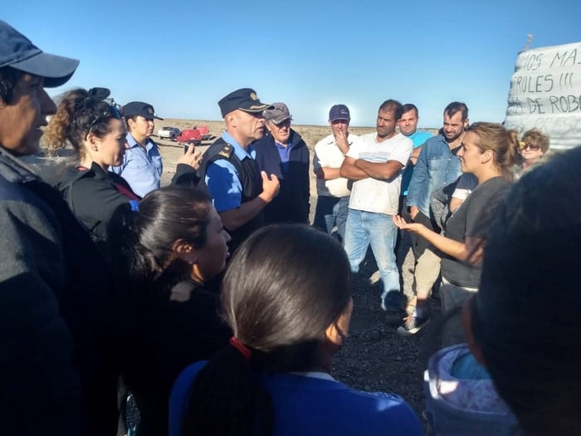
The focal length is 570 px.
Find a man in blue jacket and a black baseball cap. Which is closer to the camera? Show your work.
Man in blue jacket: at (418, 203), depth: about 419.4 cm
Black baseball cap: at (242, 102), depth: about 334.1 cm
Depths: 334.1 < 419.4
Closer to the camera: black baseball cap
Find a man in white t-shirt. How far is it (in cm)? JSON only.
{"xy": [378, 199], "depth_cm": 397.0}
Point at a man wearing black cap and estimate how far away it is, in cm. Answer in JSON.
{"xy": [238, 166], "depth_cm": 313.1}
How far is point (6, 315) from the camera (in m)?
1.726
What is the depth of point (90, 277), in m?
1.975
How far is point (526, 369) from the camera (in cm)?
134.2
